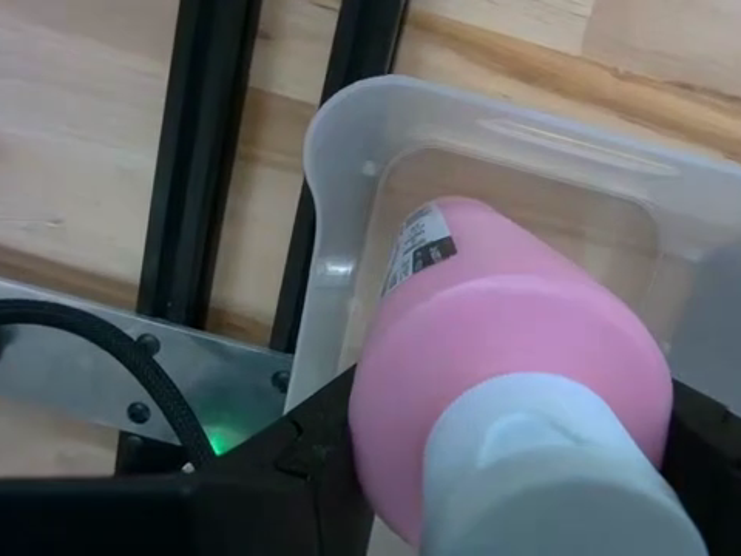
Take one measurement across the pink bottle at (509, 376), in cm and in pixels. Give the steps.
True span ≈ 4.7 cm
Endpoints: (355, 376), (669, 376)
Span in the image = 669 − 355 = 314 px
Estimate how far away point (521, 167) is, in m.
0.203
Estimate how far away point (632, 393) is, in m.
0.072
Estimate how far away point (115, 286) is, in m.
0.217
